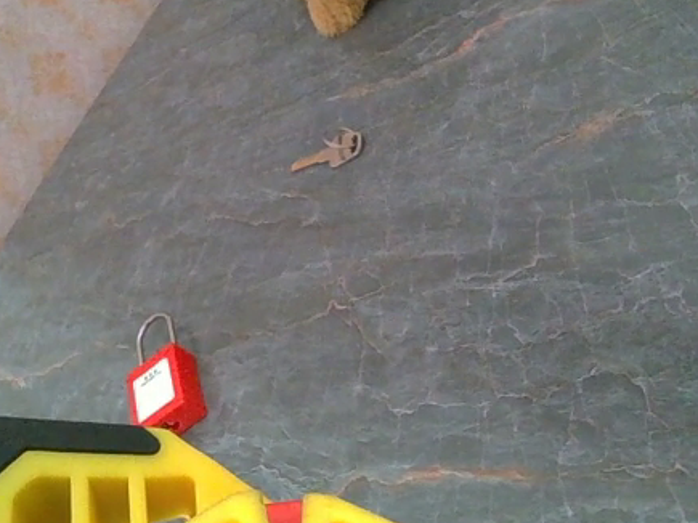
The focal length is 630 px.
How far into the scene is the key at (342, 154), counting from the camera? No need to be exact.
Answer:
I'd say 39 centimeters.
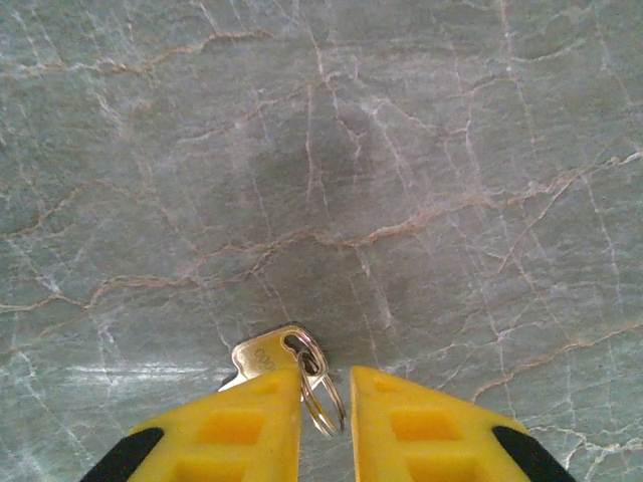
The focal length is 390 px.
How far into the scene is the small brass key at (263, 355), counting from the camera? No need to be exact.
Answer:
I'd say 11 centimeters.
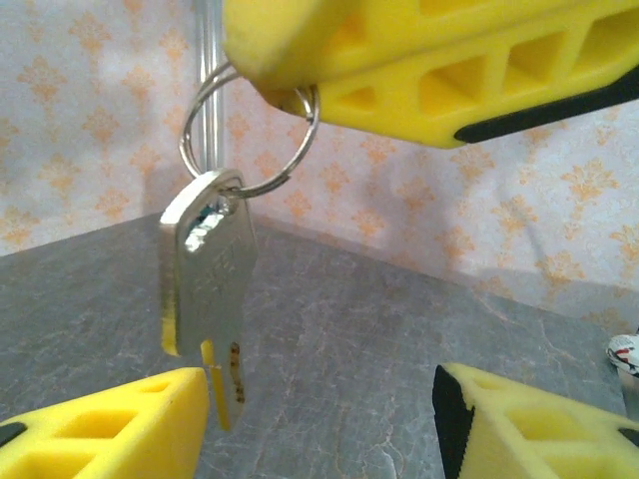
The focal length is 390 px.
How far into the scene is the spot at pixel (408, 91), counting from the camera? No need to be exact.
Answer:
I'd say 6 centimeters.
